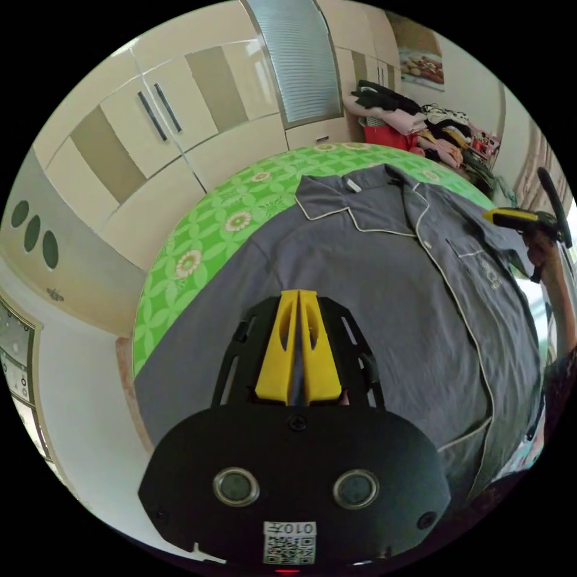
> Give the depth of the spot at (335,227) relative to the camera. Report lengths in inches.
About 11.7in.
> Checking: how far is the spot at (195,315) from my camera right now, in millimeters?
About 269mm.
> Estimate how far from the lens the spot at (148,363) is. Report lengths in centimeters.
About 24.0cm.
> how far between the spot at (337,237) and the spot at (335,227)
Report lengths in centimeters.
About 2.6cm.
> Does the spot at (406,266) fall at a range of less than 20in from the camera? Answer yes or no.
Yes.
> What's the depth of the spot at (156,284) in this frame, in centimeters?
About 32.8cm.
